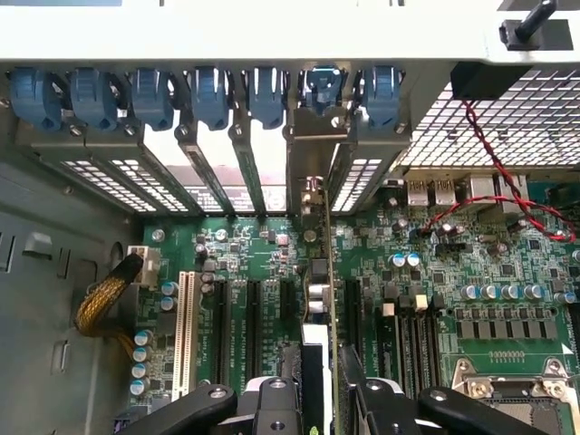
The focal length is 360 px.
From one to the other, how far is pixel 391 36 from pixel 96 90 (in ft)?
0.32

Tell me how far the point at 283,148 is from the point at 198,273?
0.382ft

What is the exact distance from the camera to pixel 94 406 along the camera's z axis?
0.620 ft

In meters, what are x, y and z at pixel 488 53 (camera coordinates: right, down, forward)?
(0.054, -0.046, 0.096)

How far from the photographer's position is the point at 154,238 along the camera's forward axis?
0.768 ft

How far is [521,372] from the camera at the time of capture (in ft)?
0.71

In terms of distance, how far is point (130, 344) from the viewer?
0.21 metres

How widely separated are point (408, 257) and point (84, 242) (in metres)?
0.19

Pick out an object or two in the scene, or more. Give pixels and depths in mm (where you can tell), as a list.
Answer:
- red-black twisted wire (489, 153)
- motherboard (436, 264): 232 mm
- CPU socket (507, 399): 212 mm
- gpu (327, 264)

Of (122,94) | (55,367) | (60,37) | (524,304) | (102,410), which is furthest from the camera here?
(524,304)

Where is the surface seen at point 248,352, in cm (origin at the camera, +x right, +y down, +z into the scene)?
(-2.5, 8.1, 21.8)

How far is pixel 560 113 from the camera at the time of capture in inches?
6.03

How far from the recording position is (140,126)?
13.3cm

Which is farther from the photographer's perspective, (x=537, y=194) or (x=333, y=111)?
(x=537, y=194)

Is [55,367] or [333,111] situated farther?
[55,367]

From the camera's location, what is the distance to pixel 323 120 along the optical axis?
0.439 feet

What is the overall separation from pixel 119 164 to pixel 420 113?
0.423 feet

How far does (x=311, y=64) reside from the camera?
0.391 feet
